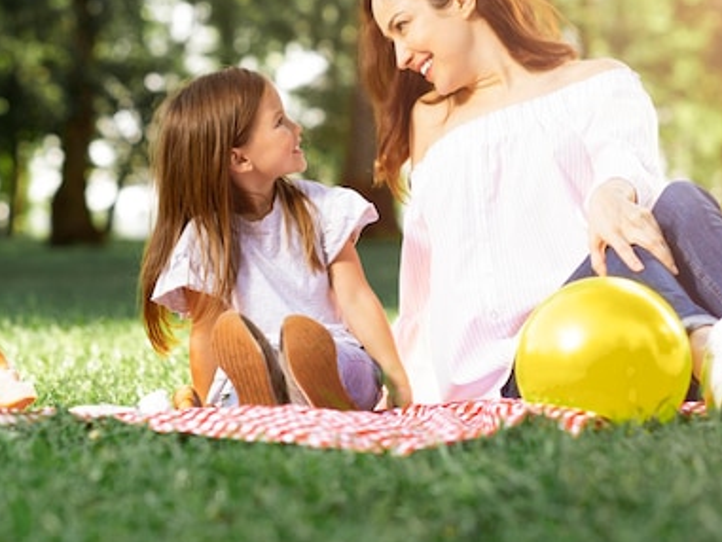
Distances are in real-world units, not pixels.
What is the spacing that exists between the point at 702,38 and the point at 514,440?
42.9 metres

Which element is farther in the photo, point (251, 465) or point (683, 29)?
point (683, 29)

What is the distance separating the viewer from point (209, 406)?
4.85 metres

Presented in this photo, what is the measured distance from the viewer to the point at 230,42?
31.3 metres

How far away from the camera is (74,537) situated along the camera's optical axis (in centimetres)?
279

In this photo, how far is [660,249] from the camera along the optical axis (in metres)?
4.44

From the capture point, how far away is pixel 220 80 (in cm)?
519

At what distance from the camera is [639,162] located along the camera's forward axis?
4696 millimetres

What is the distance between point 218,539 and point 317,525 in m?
0.21

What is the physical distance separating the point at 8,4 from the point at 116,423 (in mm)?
24810

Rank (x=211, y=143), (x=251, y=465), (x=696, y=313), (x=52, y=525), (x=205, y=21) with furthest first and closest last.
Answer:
1. (x=205, y=21)
2. (x=211, y=143)
3. (x=696, y=313)
4. (x=251, y=465)
5. (x=52, y=525)

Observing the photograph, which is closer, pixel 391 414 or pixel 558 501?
pixel 558 501

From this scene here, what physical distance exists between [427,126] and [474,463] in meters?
2.26

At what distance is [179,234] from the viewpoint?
5.17 meters

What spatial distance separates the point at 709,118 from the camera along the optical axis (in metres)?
49.9

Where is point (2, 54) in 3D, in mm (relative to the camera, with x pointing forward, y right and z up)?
(29119, -7312, 4428)

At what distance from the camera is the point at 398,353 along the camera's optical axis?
536 cm

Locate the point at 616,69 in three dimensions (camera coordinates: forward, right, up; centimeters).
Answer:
(506, 90, 71)

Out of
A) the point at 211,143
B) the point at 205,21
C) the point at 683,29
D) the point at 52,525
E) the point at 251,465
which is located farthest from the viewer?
the point at 683,29

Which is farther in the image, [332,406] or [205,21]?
[205,21]

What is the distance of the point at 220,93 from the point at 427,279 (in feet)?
3.35

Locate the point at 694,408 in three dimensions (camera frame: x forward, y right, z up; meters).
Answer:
(4.38, 1.01, -0.42)

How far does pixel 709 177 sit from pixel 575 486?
2137 inches
